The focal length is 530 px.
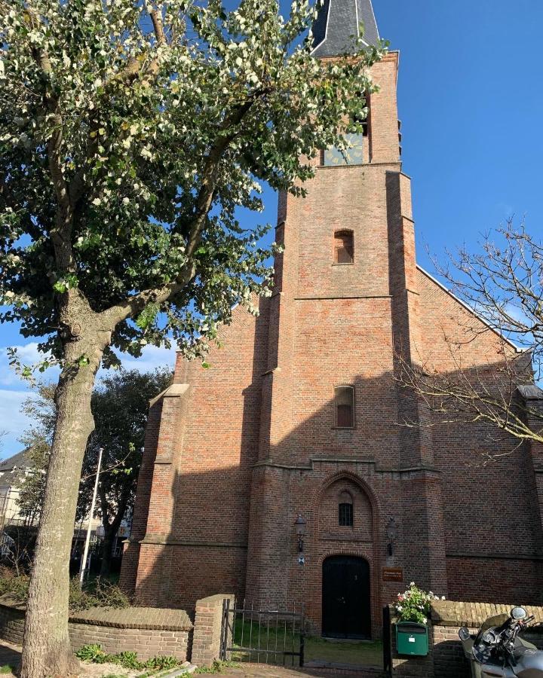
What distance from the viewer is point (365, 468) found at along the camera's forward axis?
16.0m

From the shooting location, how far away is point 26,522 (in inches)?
918

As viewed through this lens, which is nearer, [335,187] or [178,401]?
[178,401]

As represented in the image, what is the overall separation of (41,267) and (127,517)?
29.4 metres

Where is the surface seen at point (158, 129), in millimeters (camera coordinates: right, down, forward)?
(-1981, -3677, 9289)

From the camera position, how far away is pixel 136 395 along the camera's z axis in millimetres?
28219

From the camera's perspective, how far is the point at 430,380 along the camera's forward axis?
1659cm

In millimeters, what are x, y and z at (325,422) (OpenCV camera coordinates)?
(1727, 2670, 16938)

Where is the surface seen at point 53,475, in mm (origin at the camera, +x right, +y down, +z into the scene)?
(-3385, 2130, 8227)

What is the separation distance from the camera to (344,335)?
59.1 ft

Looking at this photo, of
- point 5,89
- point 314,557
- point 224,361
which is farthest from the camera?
point 224,361

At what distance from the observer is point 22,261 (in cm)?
999

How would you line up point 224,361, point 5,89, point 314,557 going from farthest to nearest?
1. point 224,361
2. point 314,557
3. point 5,89

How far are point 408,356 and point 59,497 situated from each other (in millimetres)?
11682

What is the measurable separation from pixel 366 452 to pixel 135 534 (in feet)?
25.2

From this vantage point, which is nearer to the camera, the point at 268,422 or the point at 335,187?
the point at 268,422

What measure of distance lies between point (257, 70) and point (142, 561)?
1311cm

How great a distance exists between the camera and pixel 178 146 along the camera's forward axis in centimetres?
991

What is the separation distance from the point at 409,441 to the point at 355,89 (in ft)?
33.4

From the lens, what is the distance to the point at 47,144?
9023mm

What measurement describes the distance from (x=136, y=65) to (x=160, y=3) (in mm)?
1130

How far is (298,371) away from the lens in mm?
17781

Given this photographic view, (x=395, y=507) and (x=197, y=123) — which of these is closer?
(x=197, y=123)
